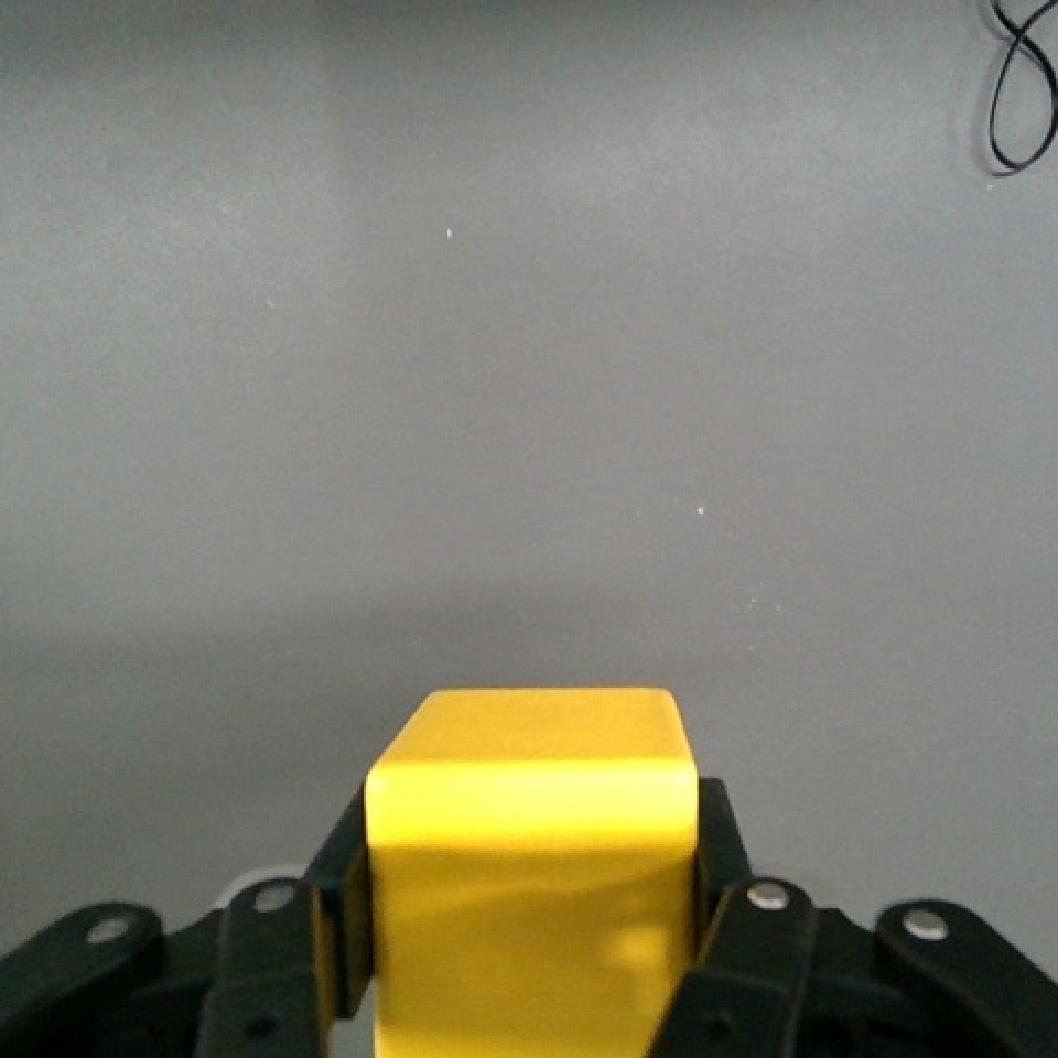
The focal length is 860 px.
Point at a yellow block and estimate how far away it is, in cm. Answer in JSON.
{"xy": [527, 814], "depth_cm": 12.2}
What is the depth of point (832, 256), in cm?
51.3
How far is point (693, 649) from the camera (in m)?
0.575
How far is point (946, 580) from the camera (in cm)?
55.9
